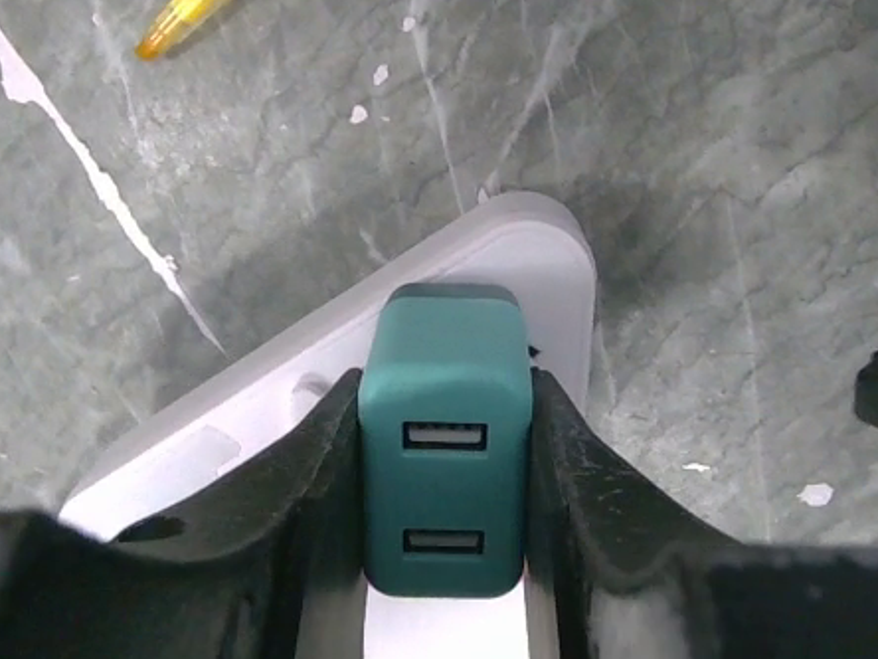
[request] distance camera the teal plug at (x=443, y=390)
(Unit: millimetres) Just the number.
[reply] 111
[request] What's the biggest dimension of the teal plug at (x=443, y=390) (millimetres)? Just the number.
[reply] 53
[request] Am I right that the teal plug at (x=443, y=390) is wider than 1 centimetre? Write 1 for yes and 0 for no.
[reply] 1
